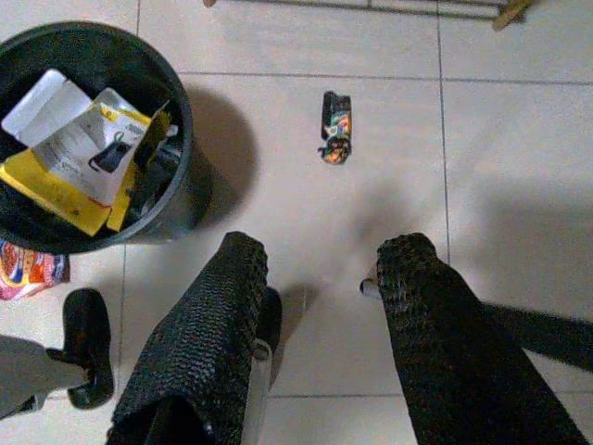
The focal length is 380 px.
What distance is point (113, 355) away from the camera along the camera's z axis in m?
0.615

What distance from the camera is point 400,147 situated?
65.4 cm

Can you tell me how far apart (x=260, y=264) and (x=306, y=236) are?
1.791ft

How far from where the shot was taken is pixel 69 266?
0.623 meters

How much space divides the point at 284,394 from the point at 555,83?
2.390ft

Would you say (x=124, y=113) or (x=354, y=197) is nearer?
(x=124, y=113)

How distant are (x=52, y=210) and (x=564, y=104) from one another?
2.695 ft

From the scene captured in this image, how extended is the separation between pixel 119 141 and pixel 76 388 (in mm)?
378

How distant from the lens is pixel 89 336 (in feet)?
1.923

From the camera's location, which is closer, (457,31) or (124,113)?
(124,113)

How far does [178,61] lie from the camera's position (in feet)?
2.174

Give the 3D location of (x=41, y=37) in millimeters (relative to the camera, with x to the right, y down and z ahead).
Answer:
(-278, -205, 411)

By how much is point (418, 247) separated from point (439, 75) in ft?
2.237

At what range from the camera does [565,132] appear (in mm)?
667

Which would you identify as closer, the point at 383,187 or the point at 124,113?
the point at 124,113

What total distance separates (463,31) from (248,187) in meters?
0.487

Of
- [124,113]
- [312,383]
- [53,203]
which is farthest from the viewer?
[312,383]

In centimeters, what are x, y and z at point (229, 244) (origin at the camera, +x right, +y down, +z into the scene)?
(-1.6, 0.5, 9.2)

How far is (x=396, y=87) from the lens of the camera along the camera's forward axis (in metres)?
0.665

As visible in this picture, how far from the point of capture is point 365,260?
0.636 metres

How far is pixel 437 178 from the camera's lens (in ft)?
2.135

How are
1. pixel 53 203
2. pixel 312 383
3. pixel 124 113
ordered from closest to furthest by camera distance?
1. pixel 53 203
2. pixel 124 113
3. pixel 312 383

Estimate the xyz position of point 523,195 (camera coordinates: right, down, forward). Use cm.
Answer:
(40.5, -4.9, 65.5)
